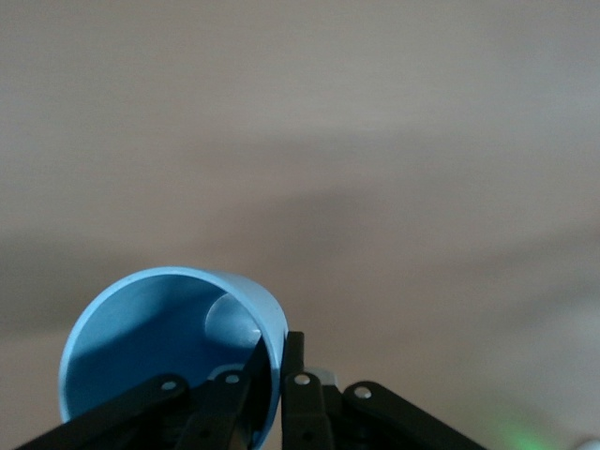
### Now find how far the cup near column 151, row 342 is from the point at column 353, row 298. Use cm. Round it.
30

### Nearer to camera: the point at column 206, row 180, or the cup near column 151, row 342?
cup near column 151, row 342

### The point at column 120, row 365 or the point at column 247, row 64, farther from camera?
point at column 247, row 64

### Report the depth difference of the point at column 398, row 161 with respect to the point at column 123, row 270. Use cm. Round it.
9

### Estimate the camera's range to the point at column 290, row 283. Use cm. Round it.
40

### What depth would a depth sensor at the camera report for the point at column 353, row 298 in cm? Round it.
44

